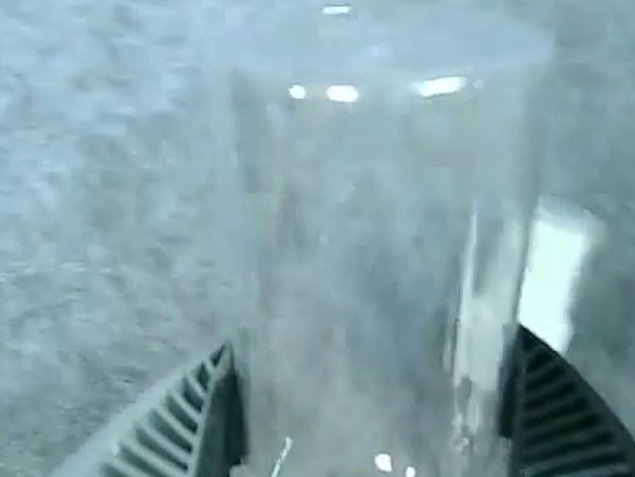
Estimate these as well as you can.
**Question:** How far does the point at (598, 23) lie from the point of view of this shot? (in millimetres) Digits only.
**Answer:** 139

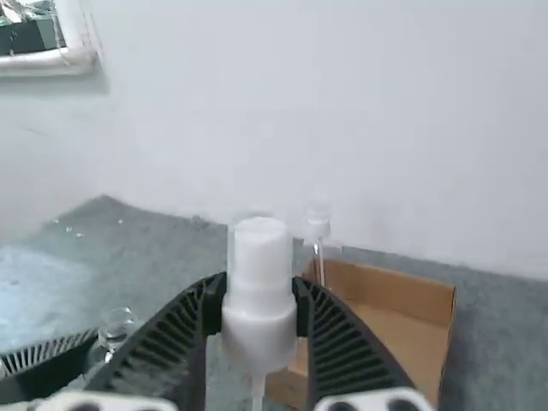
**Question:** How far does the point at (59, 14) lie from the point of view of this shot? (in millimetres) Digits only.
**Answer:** 610

